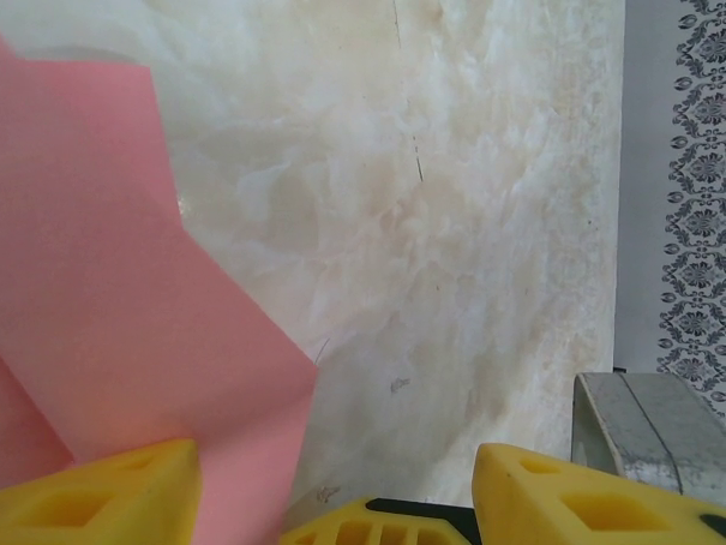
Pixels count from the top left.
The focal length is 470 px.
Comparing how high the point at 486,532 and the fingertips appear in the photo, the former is lower.
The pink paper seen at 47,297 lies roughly 6.4 cm from the fingertips.
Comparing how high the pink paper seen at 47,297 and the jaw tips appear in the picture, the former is higher.
